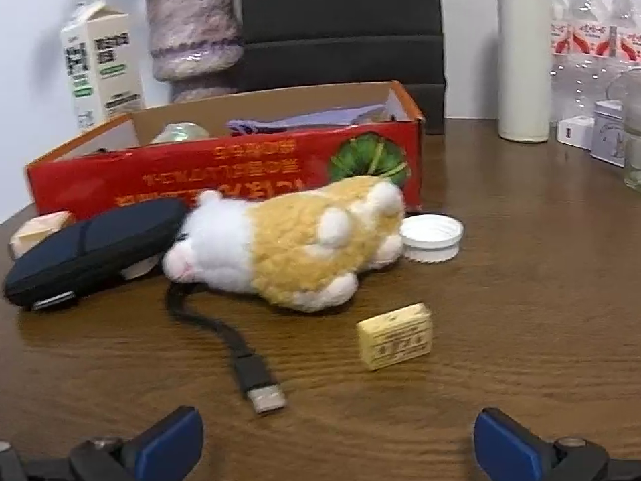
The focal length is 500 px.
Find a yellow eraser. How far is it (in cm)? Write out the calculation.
Position in the image: (392, 337)
Edges: (359, 347), (431, 325)
Span in pixels = √((431 - 359)² + (347 - 325)²) = 75 px
Real span ≈ 3.3 cm
Depth = focal length × real span / span in pixels = 500 × 3.3 / 75 = 22.0 cm
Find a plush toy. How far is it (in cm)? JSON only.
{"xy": [299, 250], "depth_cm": 23.1}
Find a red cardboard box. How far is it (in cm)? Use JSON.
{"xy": [110, 165], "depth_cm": 34.0}
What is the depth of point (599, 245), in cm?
30.4
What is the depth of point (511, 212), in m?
0.359
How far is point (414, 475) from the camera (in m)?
0.167
